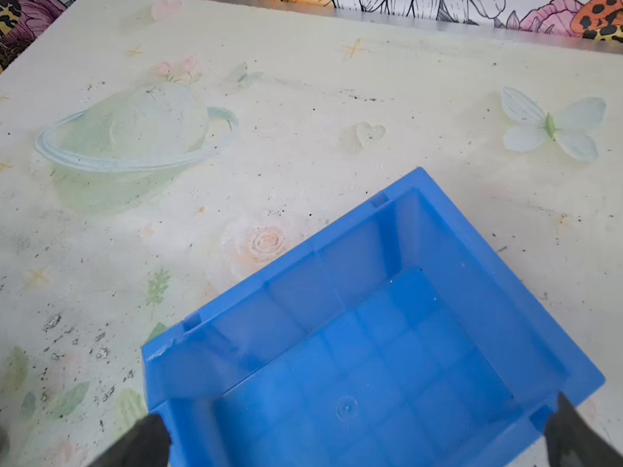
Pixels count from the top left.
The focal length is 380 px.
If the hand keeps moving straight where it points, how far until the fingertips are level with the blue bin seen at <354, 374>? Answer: 161 mm.
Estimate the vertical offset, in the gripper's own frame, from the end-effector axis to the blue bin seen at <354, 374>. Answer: 160 mm down.
